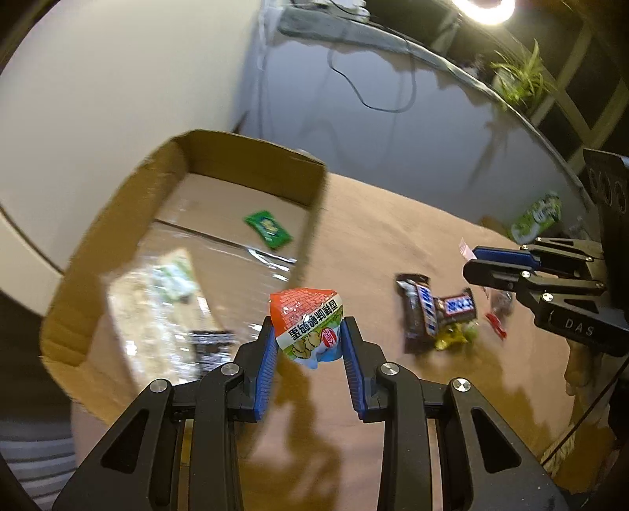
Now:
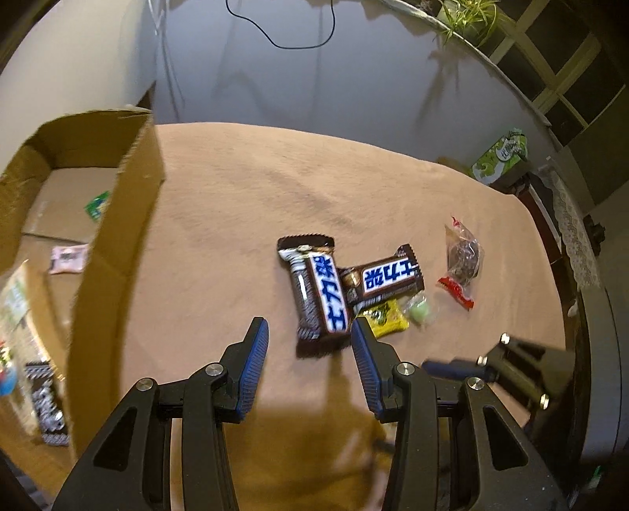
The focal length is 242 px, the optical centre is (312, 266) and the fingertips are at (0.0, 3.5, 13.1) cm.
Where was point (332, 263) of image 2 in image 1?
[430, 293]
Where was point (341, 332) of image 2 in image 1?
[433, 337]
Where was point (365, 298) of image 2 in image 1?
[447, 317]
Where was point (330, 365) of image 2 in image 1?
[421, 360]
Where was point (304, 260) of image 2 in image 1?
[414, 289]
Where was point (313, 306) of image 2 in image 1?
[419, 319]
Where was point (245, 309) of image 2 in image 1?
[374, 317]
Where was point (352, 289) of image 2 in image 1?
[440, 311]
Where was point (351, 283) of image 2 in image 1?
[439, 307]
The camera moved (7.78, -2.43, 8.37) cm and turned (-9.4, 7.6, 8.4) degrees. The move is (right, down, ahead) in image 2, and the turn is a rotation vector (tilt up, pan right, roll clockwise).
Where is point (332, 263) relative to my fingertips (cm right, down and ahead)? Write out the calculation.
Same point in image 1: (430, 293)
Lens distortion: too large to triangulate
Estimated depth ≈ 16.2 cm
Right of the camera = (x - centre x) × depth / focal length = (332 - 312) × 16.2 / 242 = 1.3 cm
Down from the camera = (y - centre y) × depth / focal length = (263 - 266) × 16.2 / 242 = -0.2 cm
Offset = (right, down, depth) - fingertips = (1.3, -0.2, 16.2) - (0.0, 3.5, 13.1) = (1.3, -3.7, 3.1) cm
Between the fingers? no
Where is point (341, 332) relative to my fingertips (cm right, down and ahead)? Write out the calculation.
Same point in image 1: (433, 337)
Lens distortion: too large to triangulate
Estimated depth ≈ 14.7 cm
Right of the camera = (x - centre x) × depth / focal length = (341 - 312) × 14.7 / 242 = 1.8 cm
Down from the camera = (y - centre y) × depth / focal length = (332 - 266) × 14.7 / 242 = 4.0 cm
Offset = (right, down, depth) - fingertips = (1.8, 4.0, 14.7) - (0.0, 3.5, 13.1) = (1.8, 0.5, 1.6) cm
Between the fingers? maybe
